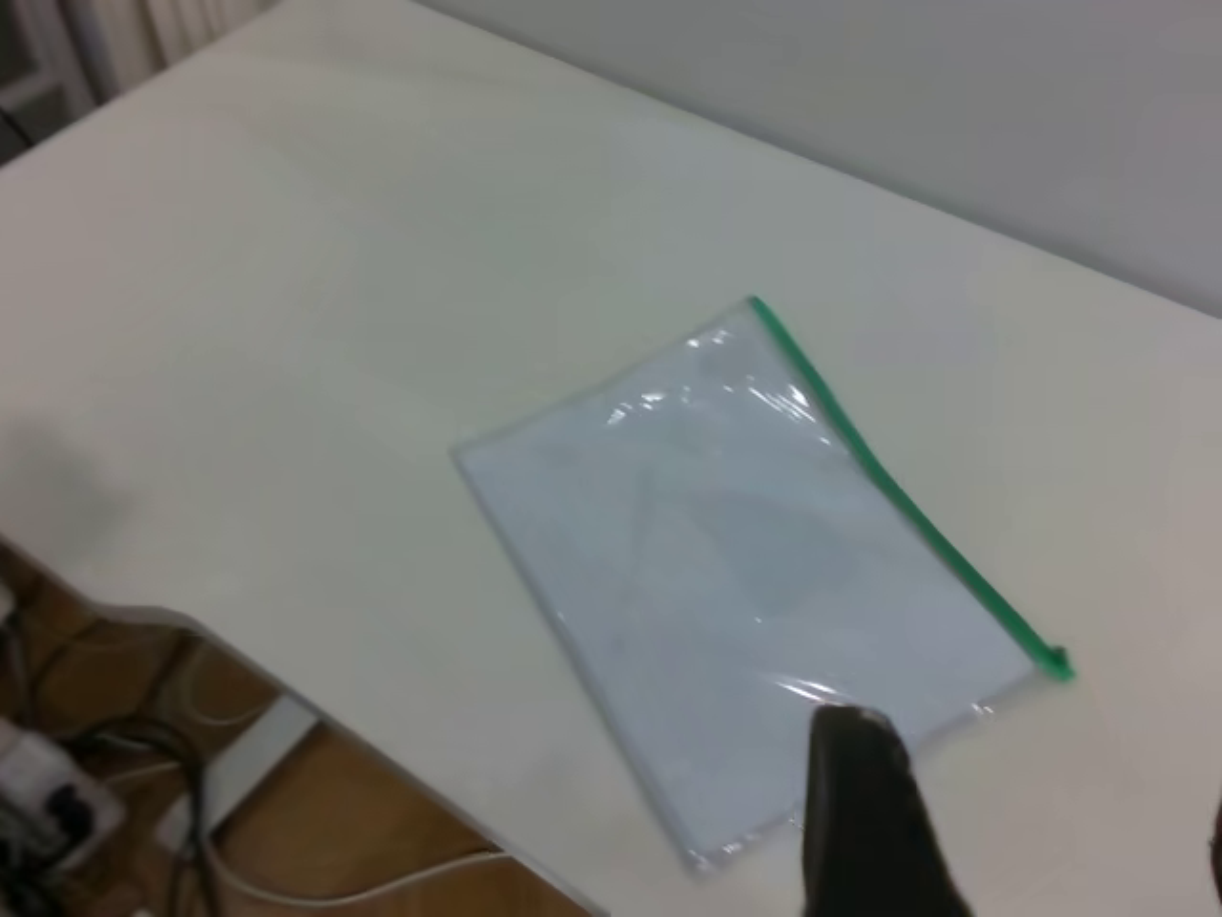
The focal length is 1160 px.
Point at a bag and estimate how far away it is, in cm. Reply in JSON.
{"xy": [743, 574], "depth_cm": 63.5}
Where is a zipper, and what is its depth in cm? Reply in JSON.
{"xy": [892, 490], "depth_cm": 66.5}
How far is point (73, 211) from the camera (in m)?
0.852
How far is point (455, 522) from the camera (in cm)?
66.6
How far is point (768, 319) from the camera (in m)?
0.752
